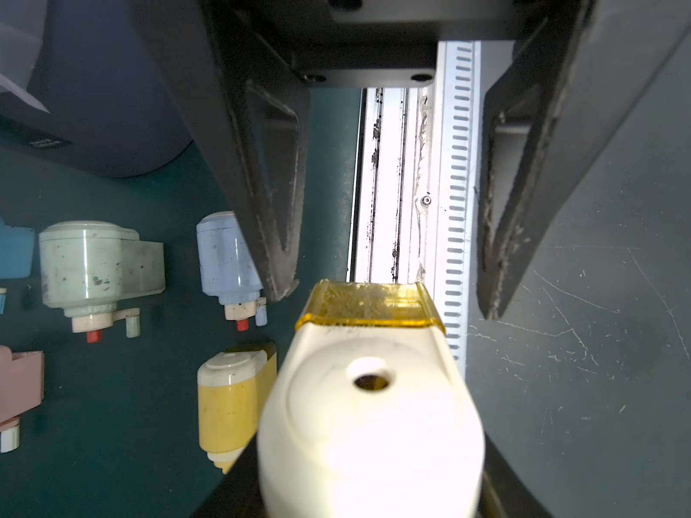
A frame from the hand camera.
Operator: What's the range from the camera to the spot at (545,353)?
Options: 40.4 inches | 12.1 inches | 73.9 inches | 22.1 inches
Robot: 12.1 inches
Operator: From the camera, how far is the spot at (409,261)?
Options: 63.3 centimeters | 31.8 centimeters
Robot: 31.8 centimeters
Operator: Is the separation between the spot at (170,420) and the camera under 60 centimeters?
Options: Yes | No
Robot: Yes
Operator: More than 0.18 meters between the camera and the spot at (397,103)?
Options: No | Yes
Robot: Yes
